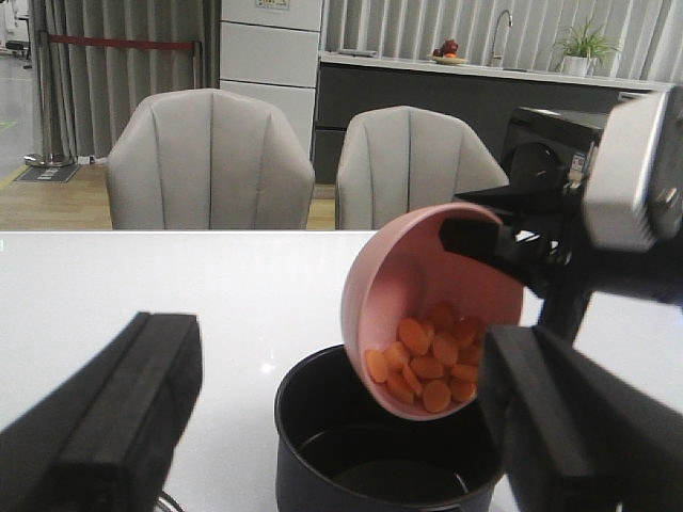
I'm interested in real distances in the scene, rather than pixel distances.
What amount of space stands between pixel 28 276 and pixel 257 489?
460 mm

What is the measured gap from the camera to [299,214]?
1.305m

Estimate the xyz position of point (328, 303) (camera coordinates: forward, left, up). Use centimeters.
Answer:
(69.7, 1.9, -9.5)

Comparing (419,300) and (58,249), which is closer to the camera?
(419,300)

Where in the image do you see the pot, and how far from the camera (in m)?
(321, 428), 0.463 m

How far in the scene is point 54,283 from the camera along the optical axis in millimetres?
677

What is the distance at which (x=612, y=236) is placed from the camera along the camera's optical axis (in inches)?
8.73

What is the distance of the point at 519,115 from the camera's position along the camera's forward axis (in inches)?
93.69

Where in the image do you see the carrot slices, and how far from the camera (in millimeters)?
(427,364), 338 millimeters

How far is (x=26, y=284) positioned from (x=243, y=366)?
0.326 m

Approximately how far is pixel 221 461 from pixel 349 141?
1.019 meters

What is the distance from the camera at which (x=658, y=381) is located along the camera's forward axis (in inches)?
23.81

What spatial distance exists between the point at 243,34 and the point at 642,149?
3.095 metres

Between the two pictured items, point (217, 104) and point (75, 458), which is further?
point (217, 104)

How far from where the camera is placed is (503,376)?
0.311ft

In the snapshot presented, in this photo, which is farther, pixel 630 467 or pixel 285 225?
pixel 285 225

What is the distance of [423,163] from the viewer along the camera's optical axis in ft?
4.730

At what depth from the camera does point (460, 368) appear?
0.336 meters

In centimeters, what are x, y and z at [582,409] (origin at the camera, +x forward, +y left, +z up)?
(8.3, -3.7, -2.8)
